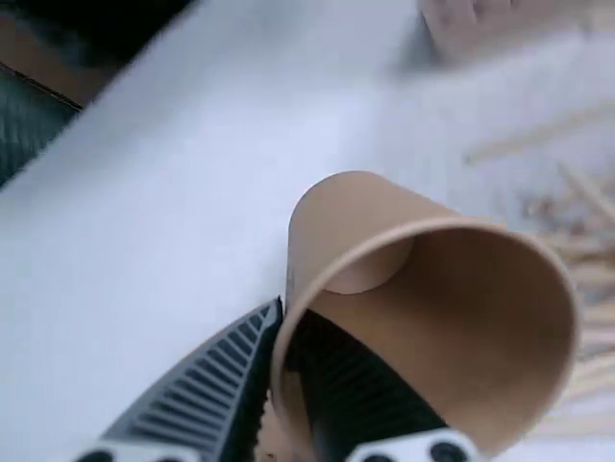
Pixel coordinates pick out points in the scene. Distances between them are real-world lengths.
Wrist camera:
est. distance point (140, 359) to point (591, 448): 26.1cm.
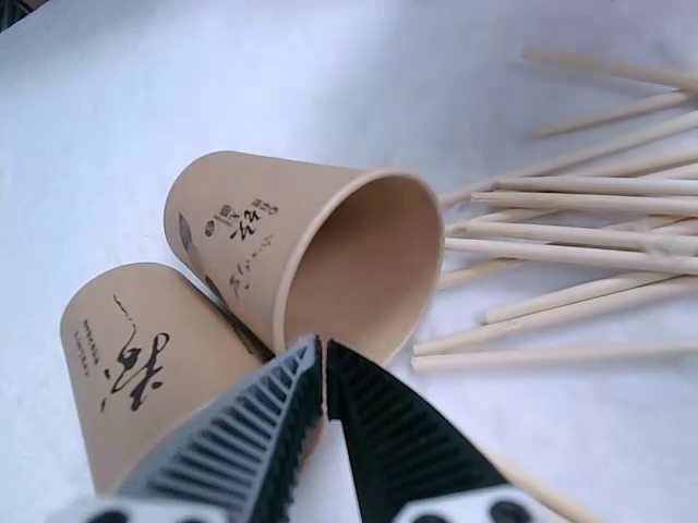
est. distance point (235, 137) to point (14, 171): 17.2cm.
